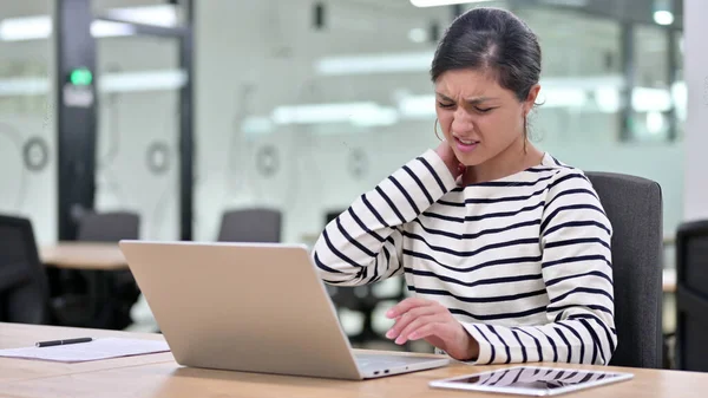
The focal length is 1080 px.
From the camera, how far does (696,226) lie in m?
2.33

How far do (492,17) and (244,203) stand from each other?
522 centimetres

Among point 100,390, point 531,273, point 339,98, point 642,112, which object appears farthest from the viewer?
point 339,98

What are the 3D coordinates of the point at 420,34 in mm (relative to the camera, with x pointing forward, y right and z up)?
(6426, 398, 978)

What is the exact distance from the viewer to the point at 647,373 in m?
1.45

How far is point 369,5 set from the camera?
6555 millimetres

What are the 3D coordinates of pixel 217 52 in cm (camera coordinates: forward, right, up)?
(700, -89, 95)

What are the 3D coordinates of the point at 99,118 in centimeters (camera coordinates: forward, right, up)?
(668, -158, 50)

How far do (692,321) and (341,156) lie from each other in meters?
4.40

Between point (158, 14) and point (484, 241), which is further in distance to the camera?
point (158, 14)

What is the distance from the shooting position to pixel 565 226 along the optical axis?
1761mm

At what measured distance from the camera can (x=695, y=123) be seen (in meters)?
3.82

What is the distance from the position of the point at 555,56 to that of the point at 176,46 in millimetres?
2600

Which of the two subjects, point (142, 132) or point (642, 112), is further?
point (142, 132)

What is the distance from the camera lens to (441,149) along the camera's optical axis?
2.00m

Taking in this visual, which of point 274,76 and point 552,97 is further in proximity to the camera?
point 274,76

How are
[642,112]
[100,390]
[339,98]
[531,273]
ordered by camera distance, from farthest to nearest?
[339,98]
[642,112]
[531,273]
[100,390]

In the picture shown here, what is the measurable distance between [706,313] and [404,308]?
1.07m

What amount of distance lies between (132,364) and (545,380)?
25.1 inches

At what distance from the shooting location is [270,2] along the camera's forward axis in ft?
22.5

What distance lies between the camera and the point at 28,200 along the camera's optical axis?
258 inches

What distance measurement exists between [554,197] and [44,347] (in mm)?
896

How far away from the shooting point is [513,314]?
5.99ft
